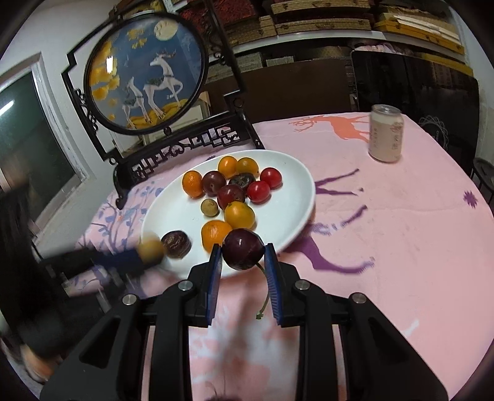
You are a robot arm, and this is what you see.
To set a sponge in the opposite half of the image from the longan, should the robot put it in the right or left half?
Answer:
right
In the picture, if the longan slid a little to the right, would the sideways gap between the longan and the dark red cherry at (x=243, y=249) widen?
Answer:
no
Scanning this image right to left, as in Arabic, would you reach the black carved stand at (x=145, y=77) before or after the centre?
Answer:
after
